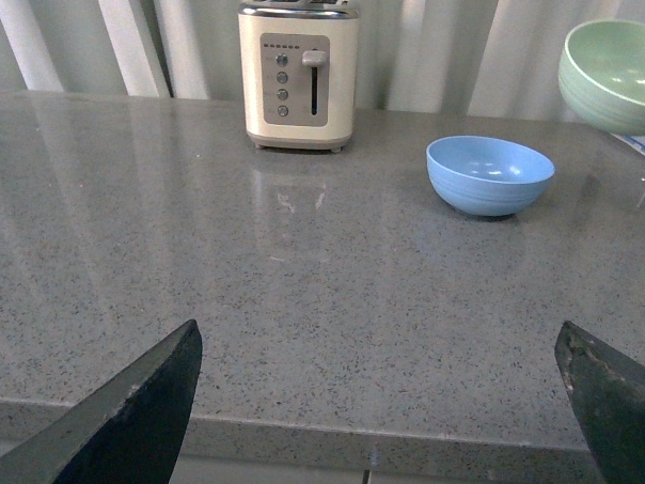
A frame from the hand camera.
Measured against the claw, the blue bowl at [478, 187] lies right.
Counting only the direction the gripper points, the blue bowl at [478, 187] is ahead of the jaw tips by 12in.
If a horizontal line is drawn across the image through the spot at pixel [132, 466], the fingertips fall above it.
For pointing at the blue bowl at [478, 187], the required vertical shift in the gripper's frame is down.
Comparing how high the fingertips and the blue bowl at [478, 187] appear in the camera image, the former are lower.
